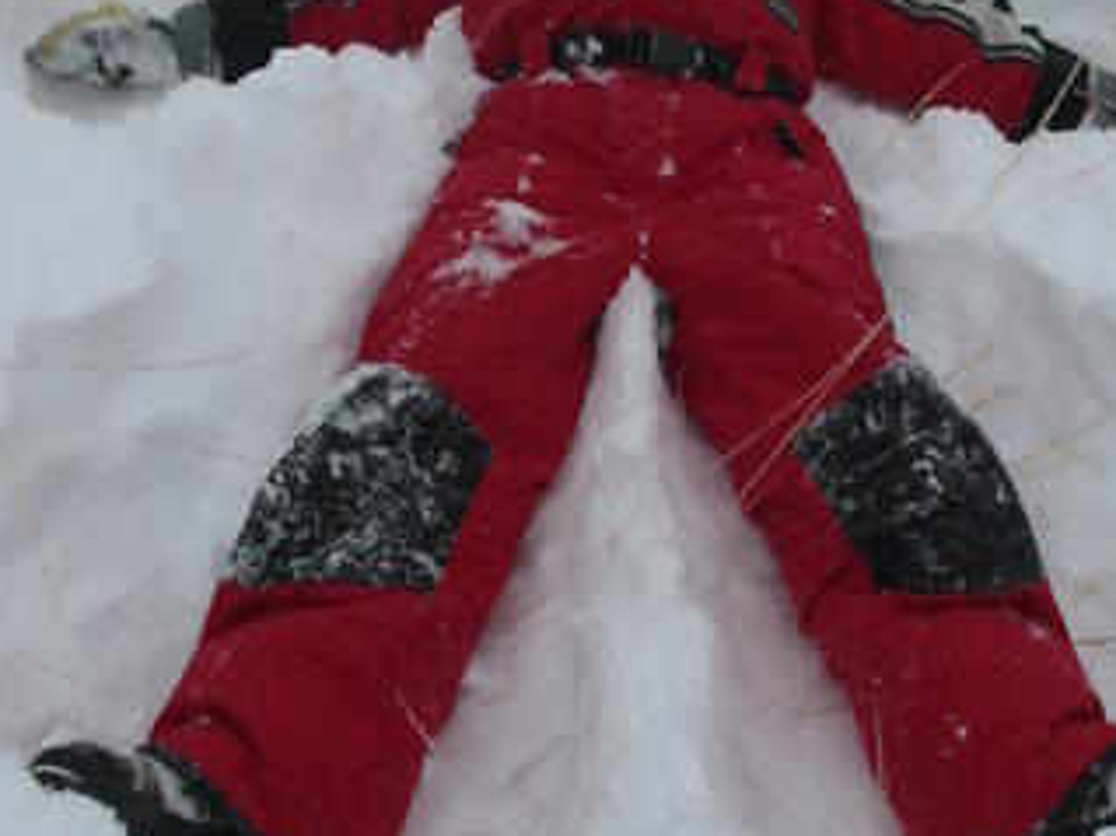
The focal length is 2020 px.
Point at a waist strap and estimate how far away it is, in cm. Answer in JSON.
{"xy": [659, 57], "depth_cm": 233.4}
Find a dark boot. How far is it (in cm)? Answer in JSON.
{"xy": [176, 827], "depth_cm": 173.1}
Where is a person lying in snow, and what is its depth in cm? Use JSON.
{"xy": [512, 299], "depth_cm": 210.7}
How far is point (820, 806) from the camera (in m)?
1.95
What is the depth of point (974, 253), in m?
2.24
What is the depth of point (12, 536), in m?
1.92
